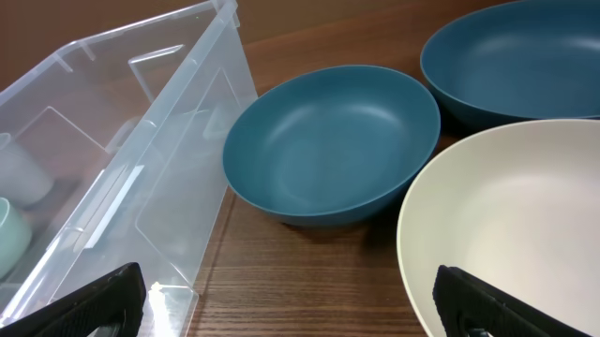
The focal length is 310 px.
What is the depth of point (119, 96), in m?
0.468
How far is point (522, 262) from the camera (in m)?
0.201
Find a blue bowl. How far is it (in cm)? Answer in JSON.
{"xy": [330, 144], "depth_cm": 33.3}
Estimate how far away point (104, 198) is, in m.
0.171
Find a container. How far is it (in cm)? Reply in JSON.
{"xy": [119, 113], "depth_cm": 48.2}
